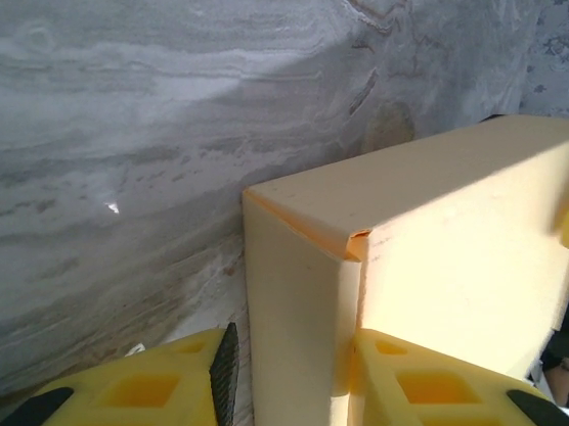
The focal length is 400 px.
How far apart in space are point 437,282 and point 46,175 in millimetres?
92

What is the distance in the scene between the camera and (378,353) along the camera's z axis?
7.6cm

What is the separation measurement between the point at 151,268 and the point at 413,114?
6.28 inches

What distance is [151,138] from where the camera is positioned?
0.079 meters

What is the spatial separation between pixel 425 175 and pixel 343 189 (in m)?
0.026

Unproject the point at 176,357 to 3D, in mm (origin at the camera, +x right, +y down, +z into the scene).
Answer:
(-20, 27, 75)

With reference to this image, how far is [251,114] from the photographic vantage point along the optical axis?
10.1 cm

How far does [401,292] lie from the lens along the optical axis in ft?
0.311

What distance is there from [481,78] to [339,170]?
0.823 ft

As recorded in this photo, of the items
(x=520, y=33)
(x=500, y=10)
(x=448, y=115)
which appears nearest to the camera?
(x=448, y=115)

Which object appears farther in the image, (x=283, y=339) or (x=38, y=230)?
(x=283, y=339)

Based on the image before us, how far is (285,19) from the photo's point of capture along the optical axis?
10.3 centimetres

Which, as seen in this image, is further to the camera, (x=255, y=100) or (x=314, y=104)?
(x=314, y=104)

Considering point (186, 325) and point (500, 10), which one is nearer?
point (186, 325)

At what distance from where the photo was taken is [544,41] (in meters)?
0.544

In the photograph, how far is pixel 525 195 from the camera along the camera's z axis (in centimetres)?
12.5

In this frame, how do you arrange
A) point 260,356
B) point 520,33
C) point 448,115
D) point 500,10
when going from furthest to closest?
point 520,33, point 500,10, point 448,115, point 260,356

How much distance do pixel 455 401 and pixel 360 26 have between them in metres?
0.117

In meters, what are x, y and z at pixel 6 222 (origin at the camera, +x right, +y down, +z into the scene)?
(-0.043, 0.001, 0.062)

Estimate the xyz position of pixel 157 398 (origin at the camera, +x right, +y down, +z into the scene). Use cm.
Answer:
(-2.3, 3.3, 7.2)

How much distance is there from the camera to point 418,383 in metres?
0.071

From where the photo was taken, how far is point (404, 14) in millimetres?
162

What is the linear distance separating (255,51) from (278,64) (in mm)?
10
